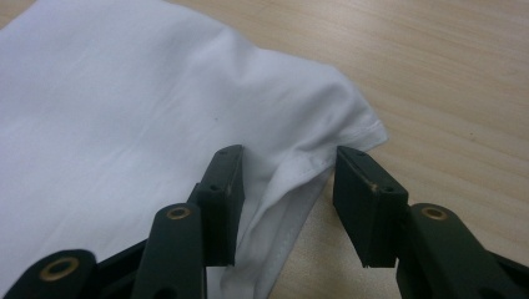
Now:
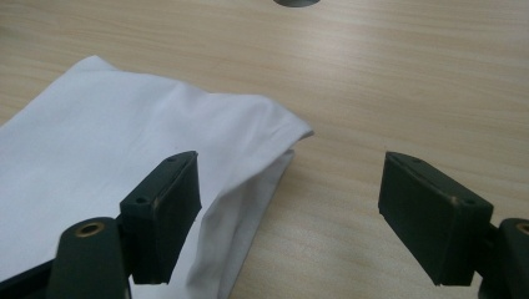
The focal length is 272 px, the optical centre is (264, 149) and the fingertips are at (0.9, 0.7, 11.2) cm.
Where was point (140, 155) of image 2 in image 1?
[168, 119]
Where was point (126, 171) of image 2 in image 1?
[149, 137]
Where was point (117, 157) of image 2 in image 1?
[138, 118]
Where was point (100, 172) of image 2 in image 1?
[114, 134]
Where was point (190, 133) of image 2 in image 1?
[238, 105]
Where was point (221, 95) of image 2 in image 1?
[277, 55]
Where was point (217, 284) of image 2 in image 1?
[252, 289]
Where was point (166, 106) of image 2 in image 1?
[207, 58]
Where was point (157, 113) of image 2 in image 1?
[194, 66]
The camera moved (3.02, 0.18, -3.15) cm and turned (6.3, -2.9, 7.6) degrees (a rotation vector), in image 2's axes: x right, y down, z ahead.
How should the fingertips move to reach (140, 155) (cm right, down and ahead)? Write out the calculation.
Same point in image 1: (168, 119)
Lens distortion: small
With the camera's turn undone = (168, 119) rotated by (-6.3, 2.9, -7.6) degrees = (182, 161)
Shift in x = 182 − 140 = 42 px
Pixels from centre = 182 − 264 = -82 px
Depth = (focal length × move right − pixels from centre × move ahead) / shift = (272 × 3.02 − (-82) × (-3.15)) / 42 = (821.44 − 258.3) / 42 = 563.14 / 42 = 13.4 cm
Right of the camera = (x − centre x) × depth / focal length = (140 − 264) × 13.4 / 272 = -6.1 cm
Down from the camera = (y − centre y) × depth / focal length = (155 − 149) × 13.4 / 272 = 0.3 cm
From the fingertips = (right, down, depth) − fingertips = (-6.1, 0.3, 13.4) − (0.9, 0.7, 11.2) = (-7.0, -0.4, 2.2) cm
Between the fingers? no
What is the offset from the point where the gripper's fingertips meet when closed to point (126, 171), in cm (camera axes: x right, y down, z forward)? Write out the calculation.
Same point in image 1: (149, 137)
Lens distortion: small
With the camera's turn undone = (149, 137) rotated by (-6.3, 2.9, -7.6) degrees = (166, 181)
Shift in x = 166 − 126 = 40 px
Pixels from centre = 166 − 264 = -98 px
Depth = (focal length × move right − pixels from centre × move ahead) / shift = (272 × 3.02 − (-98) × (-3.15)) / 40 = (821.44 − 308.7) / 40 = 512.74 / 40 = 12.8 cm
Right of the camera = (x − centre x) × depth / focal length = (126 − 264) × 12.8 / 272 = -6.5 cm
Down from the camera = (y − centre y) × depth / focal length = (171 − 149) × 12.8 / 272 = 1.0 cm
From the fingertips = (right, down, depth) − fingertips = (-6.5, 1.0, 12.8) − (0.9, 0.7, 11.2) = (-7.4, 0.3, 1.6) cm
Between the fingers? no
